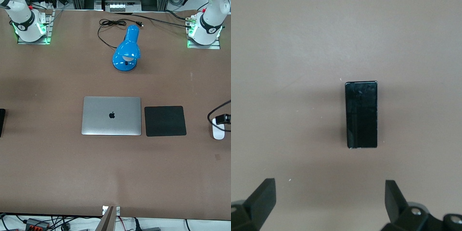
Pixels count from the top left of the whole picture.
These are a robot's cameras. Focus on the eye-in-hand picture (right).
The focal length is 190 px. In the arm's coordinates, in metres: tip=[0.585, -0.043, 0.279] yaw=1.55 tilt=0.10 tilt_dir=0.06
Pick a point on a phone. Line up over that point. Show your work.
Phone: at (361, 114)
Where the gripper would land: (337, 115)
Error right in the image ≈ 0.055 m
Error up in the image ≈ 0.005 m
Image right, in the arm's axes = (cos(yaw), sin(yaw)) = (cos(1.55), sin(1.55)) = (0.021, 1.000)
Image up, in the arm's axes = (-sin(yaw), cos(yaw)) = (-1.000, 0.021)
Move = error right · image right + error up · image up = 0.055 · (0.021, 1.000) + 0.005 · (-1.000, 0.021) = (-0.004, 0.055) m
Goal = tip + move = (0.585, -0.043) + (-0.004, 0.055) = (0.581, 0.012) m
Distance to move = √((-0.004)² + 0.055²) = 0.055 m
Already lined up (within 0.02 m)? 0.055 ≥ 0.02, so no
